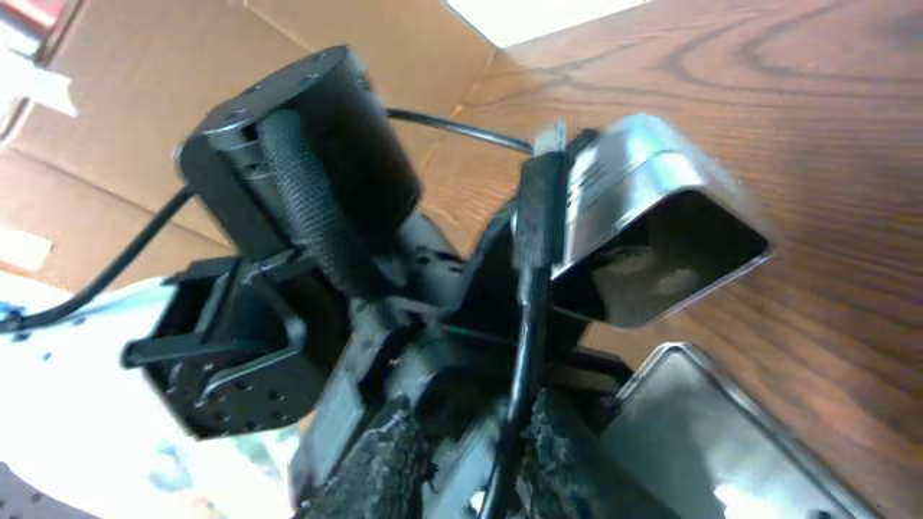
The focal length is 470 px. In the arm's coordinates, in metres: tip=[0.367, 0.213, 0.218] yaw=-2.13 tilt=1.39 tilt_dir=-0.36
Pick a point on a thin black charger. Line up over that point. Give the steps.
Thin black charger: pixel (521, 359)
Where the gripper would land: (501, 450)
Gap right in the image ≈ 0.018 m
Gap up in the image ≈ 0.007 m
Image right, in the arm's axes = (cos(yaw), sin(yaw)) = (cos(-2.13), sin(-2.13)) = (-0.531, -0.848)
Image up, in the arm's axes = (-sin(yaw), cos(yaw)) = (0.848, -0.531)
Move = gap right × image right + gap up × image up = 0.018 × (-0.531, -0.848) + 0.007 × (0.848, -0.531) = (-0.004, -0.019) m
Goal = tip + move = (0.367, 0.213) + (-0.004, -0.019) = (0.363, 0.194) m
Distance to move = √((-0.004)² + (-0.019)²) = 0.019 m
Lined up already (within 0.02 m)? 0.019 < 0.02, so yes
